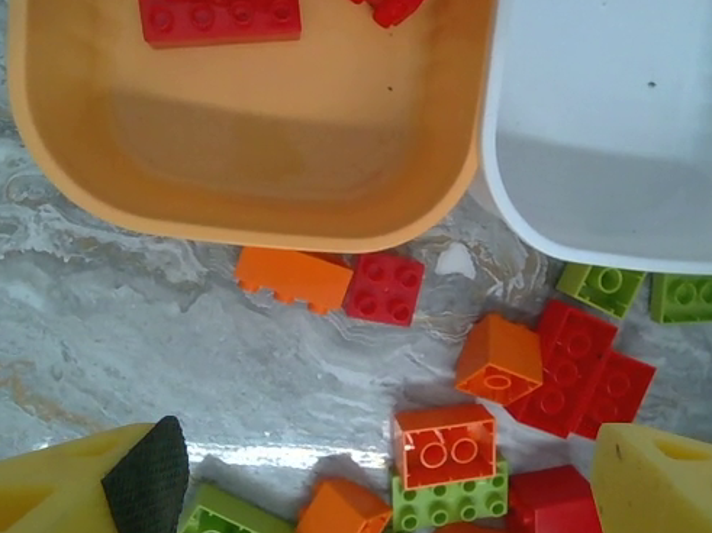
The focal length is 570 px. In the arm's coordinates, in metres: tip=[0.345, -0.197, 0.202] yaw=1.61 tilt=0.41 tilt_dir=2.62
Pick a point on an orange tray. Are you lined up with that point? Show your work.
Orange tray: at (241, 155)
Where the gripper would land: (302, 289)
Gap right in the picture ≈ -0.025 m
Gap up in the picture ≈ 0.058 m
Picture right, in the arm's axes = (cos(yaw), sin(yaw)) = (cos(1.61), sin(1.61)) = (-0.039, 0.999)
Picture up, in the arm's axes = (-sin(yaw), cos(yaw)) = (-0.999, -0.039)
Move = gap right × picture right + gap up × picture up = -0.025 × (-0.039, 0.999) + 0.058 × (-0.999, -0.039) = (-0.057, -0.027) m
Target = tip + move = (0.345, -0.197) + (-0.057, -0.027) = (0.288, -0.224) m
Distance to move = √((-0.057)² + (-0.027)²) = 0.063 m
Lined up (within 0.02 m)? 0.063 ≥ 0.02, so no
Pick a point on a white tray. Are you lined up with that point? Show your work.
White tray: at (660, 112)
Where the gripper would land: (302, 289)
Gap right in the picture ≈ 0.190 m
Gap up in the picture ≈ 0.083 m
Picture right, in the arm's axes = (cos(yaw), sin(yaw)) = (cos(1.61), sin(1.61)) = (-0.039, 0.999)
Picture up, in the arm's axes = (-sin(yaw), cos(yaw)) = (-0.999, -0.039)
Move = gap right × picture right + gap up × picture up = 0.190 × (-0.039, 0.999) + 0.083 × (-0.999, -0.039) = (-0.090, 0.187) m
Target = tip + move = (0.345, -0.197) + (-0.090, 0.187) = (0.255, -0.010) m
Distance to move = √((-0.090)² + 0.187²) = 0.208 m
Lined up (within 0.02 m)? 0.208 ≥ 0.02, so no
